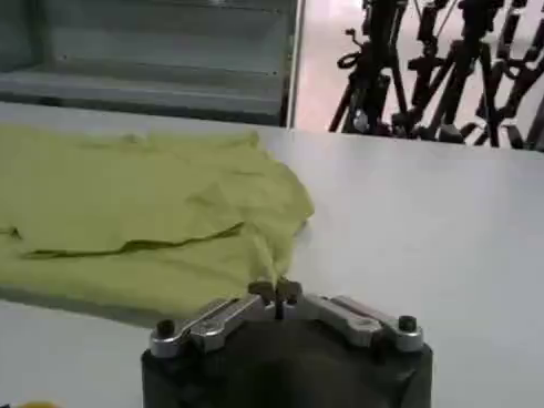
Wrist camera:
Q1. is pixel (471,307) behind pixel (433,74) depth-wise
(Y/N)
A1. N

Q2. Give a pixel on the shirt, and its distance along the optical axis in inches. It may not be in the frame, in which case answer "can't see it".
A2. (94,199), 13.1 inches

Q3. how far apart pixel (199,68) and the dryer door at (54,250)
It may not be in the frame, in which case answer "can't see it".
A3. can't see it

